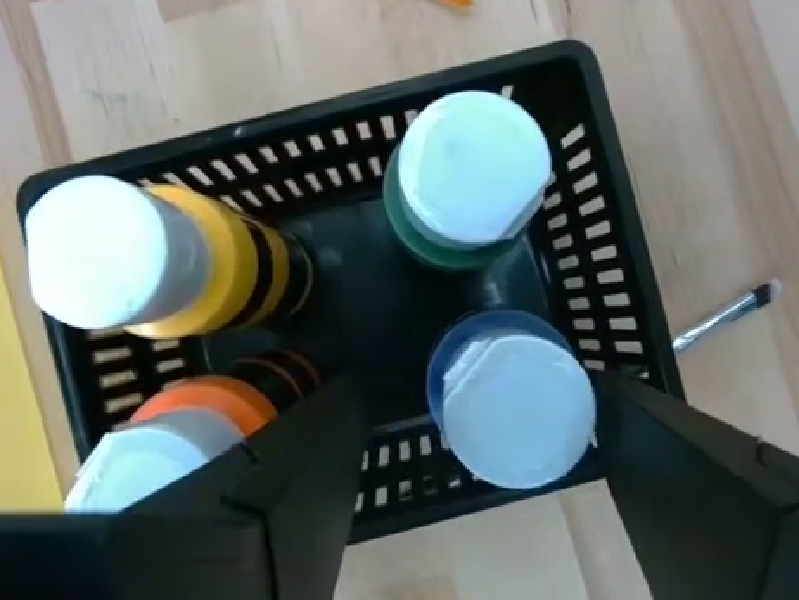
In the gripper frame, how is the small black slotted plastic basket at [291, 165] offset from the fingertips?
5.1 cm left / 3.5 cm up / 6.8 cm forward
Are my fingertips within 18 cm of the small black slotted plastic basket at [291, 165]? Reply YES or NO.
YES
